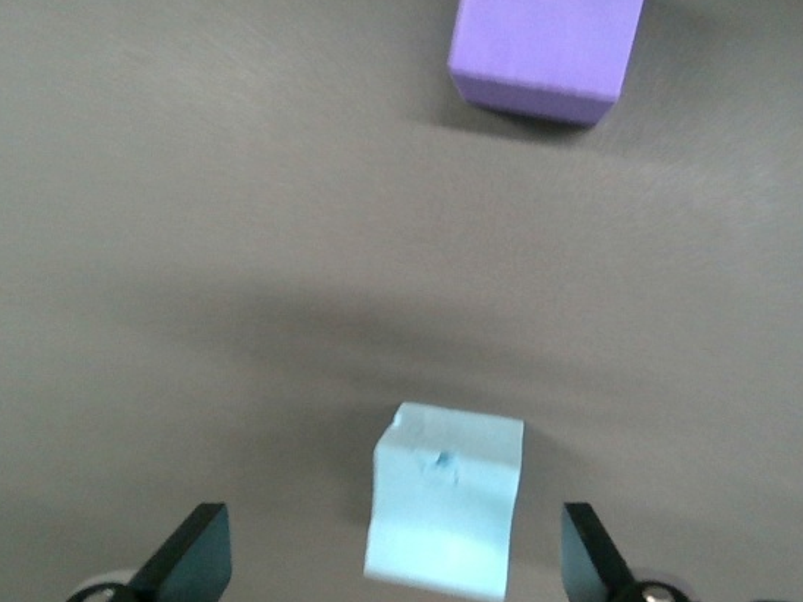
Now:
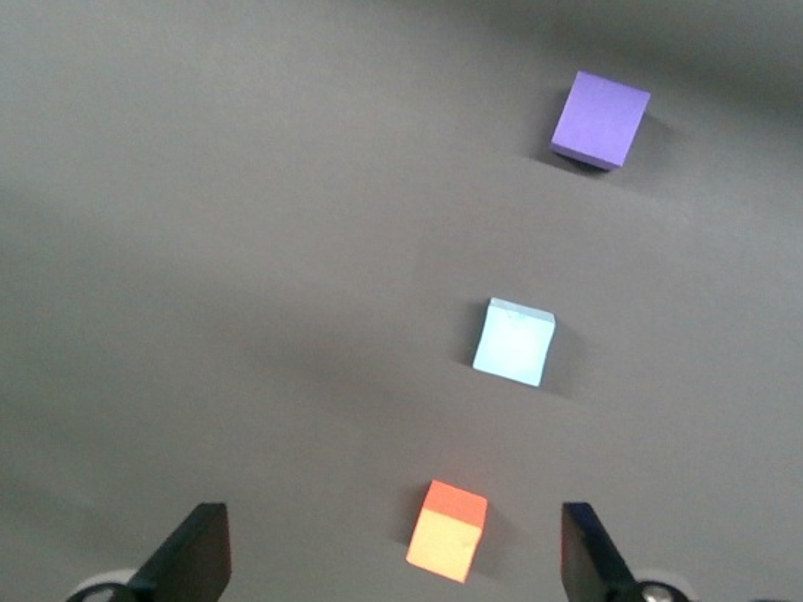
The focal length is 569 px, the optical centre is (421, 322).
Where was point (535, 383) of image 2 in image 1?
[498, 595]
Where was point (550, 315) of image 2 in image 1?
[514, 433]
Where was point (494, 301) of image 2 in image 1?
[402, 414]
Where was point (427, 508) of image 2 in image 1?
out of view
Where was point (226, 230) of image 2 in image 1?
out of view
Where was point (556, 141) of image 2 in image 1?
[459, 65]
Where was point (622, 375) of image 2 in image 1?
[674, 523]
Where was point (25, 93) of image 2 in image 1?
out of view
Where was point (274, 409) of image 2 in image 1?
out of view
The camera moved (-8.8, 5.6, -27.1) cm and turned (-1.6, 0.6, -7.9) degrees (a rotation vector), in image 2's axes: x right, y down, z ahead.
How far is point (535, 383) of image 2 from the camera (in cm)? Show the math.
Match in image 1: (498, 595)
Lens distortion: small
Corrected for the turn = (498, 595) rotated by (1.6, -0.6, 7.9) degrees = (454, 583)
Disparity in y = 583 − 383 = 200 px
Pixels from centre = 583 − 322 = 261 px
Depth = (focal length × move down − pixels from centre × move ahead) / disparity = (569 × 5.6 − 261 × (-27.1)) / 200 = (3186.4 − (-7073.1)) / 200 = 10259.5 / 200 = 51.3 cm
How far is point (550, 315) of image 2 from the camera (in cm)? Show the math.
Match in image 1: (514, 433)
Lens distortion: small
Corrected for the turn = (514, 433) rotated by (1.6, -0.6, 7.9) degrees = (493, 428)
Disparity in y = 428 − 315 = 113 px
Pixels from centre = 428 − 322 = 106 px
Depth = (focal length × move down − pixels from centre × move ahead) / disparity = (569 × 5.6 − 106 × (-27.1)) / 113 = (3186.4 − (-2872.6)) / 113 = 6059 / 113 = 53.6 cm
